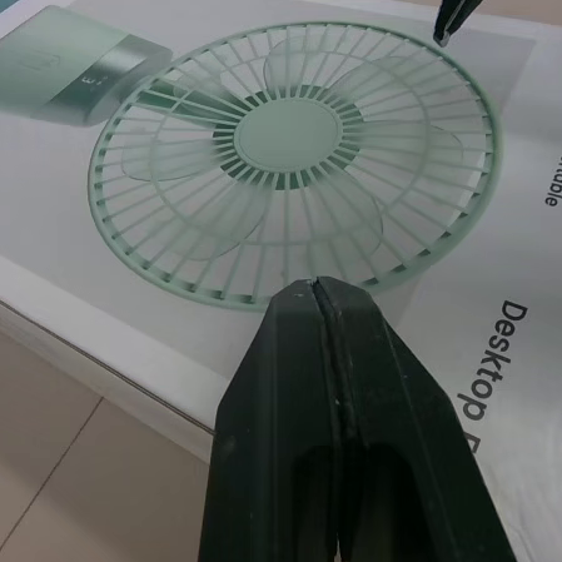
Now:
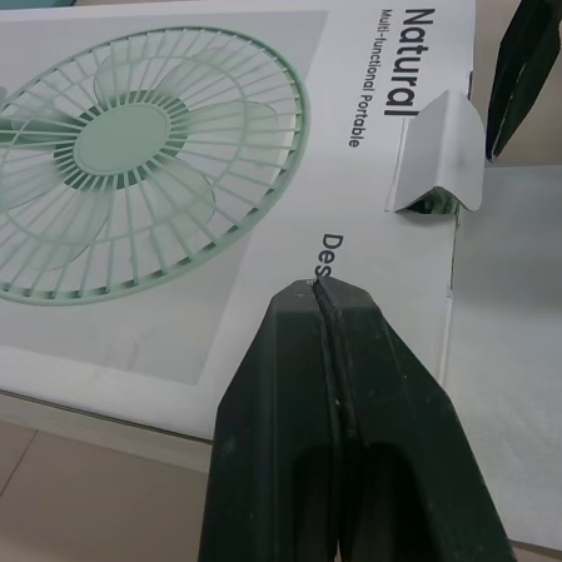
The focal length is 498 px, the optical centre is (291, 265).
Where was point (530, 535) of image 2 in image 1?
out of view
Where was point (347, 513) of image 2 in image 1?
on the gripper
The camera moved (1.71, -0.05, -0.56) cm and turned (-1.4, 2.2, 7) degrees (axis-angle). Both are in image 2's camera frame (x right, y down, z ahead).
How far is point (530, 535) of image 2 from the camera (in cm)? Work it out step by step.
Same point in image 1: out of view, so can't triangulate
Estimated depth ≈ 14.4 cm
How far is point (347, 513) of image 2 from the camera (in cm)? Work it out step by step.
Same point in image 1: it moves with the camera, so can't triangulate
Estimated depth ≈ 6.4 cm
